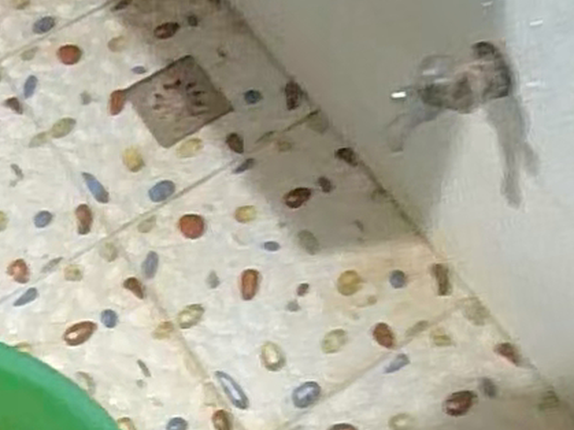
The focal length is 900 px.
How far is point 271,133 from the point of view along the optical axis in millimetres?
1134

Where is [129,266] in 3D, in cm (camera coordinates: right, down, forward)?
(-18.6, 6.1, 105.0)

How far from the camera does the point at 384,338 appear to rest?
1013 mm

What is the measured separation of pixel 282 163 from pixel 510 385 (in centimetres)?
37.5

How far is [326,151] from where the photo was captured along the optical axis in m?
1.12

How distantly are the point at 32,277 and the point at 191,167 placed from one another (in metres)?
0.23

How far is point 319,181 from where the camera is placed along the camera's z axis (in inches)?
43.20

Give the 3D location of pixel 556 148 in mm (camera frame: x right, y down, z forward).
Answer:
(271, -67, 909)

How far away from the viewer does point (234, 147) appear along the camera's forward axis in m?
1.12

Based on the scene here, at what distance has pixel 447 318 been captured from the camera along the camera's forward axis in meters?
1.03

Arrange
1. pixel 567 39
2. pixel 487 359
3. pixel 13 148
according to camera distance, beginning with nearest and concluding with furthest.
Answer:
pixel 567 39 < pixel 487 359 < pixel 13 148

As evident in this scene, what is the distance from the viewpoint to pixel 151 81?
116.0 cm

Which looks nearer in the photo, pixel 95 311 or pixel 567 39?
pixel 567 39

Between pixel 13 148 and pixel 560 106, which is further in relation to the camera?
pixel 13 148

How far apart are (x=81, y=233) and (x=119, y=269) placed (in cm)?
7.0

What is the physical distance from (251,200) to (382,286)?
19.0 cm

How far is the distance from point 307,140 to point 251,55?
0.15 m

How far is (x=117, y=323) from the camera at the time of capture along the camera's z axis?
1019mm

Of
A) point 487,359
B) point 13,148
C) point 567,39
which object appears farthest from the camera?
point 13,148

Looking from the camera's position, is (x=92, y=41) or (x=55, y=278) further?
(x=92, y=41)

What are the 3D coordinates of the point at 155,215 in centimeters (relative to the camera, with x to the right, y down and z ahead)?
(-15.9, 0.1, 107.8)

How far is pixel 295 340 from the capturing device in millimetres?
1014

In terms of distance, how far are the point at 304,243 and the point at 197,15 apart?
1.183ft
